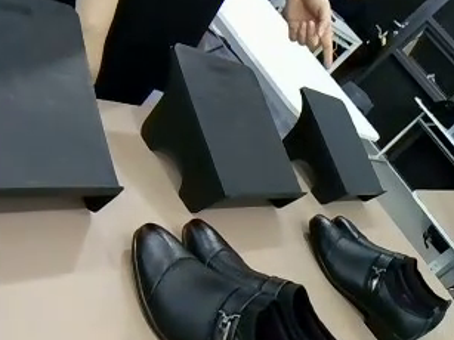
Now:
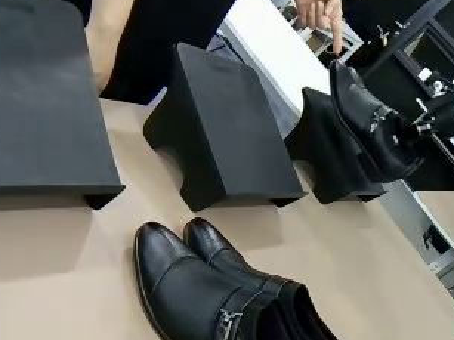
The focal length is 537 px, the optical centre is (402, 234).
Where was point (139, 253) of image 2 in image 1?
[138, 255]
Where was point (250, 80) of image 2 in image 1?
[248, 81]
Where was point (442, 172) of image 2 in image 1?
[442, 171]
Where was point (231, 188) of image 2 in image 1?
[229, 189]
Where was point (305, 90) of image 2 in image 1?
[303, 90]
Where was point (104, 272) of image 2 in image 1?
[102, 274]
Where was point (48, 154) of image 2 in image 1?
[45, 156]
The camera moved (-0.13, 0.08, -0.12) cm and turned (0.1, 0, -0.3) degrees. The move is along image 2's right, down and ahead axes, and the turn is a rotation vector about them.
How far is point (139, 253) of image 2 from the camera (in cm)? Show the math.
Match in image 1: (138, 255)
Lens distortion: too large to triangulate
Depth by eye ≈ 51.9 cm
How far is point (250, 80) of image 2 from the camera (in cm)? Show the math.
Match in image 1: (248, 81)
Lens distortion: too large to triangulate
Depth by eye ≈ 85.5 cm
